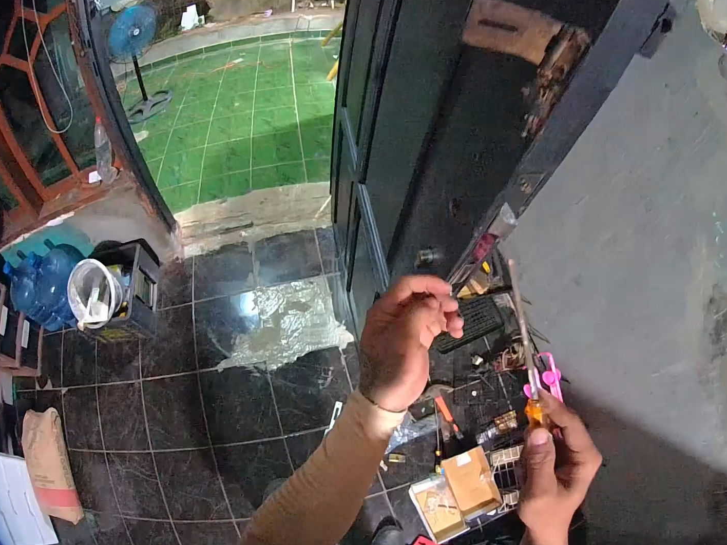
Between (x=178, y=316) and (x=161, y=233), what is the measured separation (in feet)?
1.263

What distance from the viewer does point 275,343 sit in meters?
1.216

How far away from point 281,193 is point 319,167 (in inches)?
11.43

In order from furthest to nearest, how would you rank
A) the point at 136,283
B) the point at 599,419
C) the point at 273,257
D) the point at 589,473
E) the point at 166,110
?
the point at 166,110, the point at 273,257, the point at 136,283, the point at 599,419, the point at 589,473

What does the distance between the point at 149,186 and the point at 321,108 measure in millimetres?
1298

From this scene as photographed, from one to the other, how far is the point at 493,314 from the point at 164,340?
1491mm

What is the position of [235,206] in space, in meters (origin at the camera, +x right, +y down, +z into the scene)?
(-0.663, -0.334, 1.503)

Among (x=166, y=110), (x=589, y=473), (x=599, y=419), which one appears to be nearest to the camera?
(x=589, y=473)

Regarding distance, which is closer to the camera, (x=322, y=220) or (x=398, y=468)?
(x=398, y=468)

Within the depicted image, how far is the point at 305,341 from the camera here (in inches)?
48.90

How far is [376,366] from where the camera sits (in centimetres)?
25.1

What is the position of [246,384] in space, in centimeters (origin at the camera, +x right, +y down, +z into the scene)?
(-47.3, 43.7, 114.0)

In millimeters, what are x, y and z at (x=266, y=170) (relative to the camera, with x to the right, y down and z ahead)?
(-563, -573, 1680)

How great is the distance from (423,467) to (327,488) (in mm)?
978

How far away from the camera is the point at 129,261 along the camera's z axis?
1.711 metres

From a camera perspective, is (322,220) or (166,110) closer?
(322,220)

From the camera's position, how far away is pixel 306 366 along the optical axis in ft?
3.956

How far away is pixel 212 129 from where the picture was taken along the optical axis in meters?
1.782

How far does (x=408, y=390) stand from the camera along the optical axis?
256 millimetres

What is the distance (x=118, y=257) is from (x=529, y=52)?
8.450ft

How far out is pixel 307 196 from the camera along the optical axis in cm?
158.3

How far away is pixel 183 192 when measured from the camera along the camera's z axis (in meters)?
1.526
